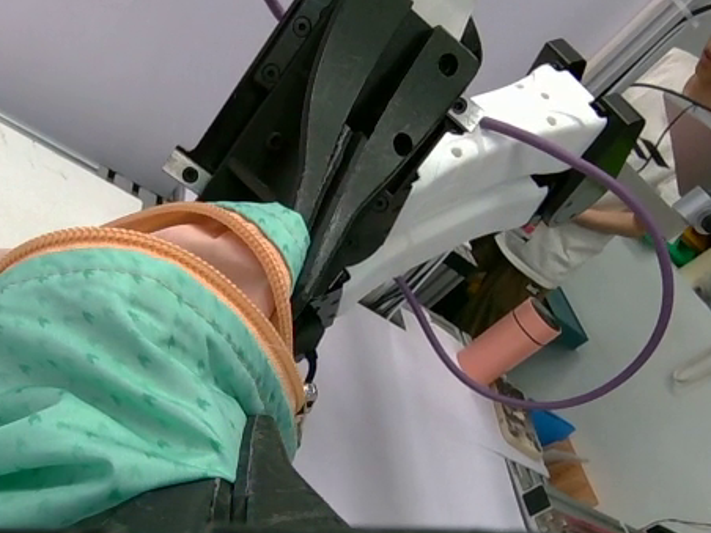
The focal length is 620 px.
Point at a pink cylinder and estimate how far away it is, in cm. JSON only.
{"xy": [526, 329], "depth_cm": 84.3}
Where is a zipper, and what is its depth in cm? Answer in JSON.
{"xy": [79, 241], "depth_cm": 13.0}
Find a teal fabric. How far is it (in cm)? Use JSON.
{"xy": [107, 382], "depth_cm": 11.0}
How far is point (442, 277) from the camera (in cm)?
111.9
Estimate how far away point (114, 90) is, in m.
0.635
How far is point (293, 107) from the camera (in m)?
0.211
